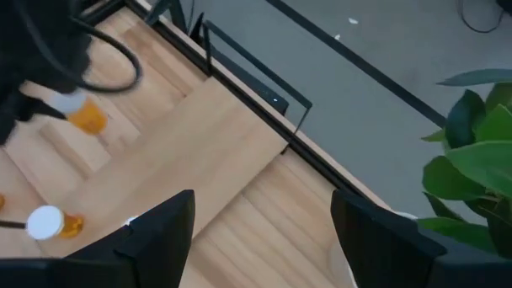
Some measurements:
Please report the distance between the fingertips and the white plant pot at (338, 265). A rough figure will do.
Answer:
37 cm
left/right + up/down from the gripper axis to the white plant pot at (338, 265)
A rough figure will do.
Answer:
14 cm to the right, then 25 cm down
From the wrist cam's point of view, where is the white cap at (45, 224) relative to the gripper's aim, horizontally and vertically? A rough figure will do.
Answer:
28 cm to the left, then 16 cm down
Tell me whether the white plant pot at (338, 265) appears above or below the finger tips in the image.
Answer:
below
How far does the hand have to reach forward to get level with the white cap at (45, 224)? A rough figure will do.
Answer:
21 cm
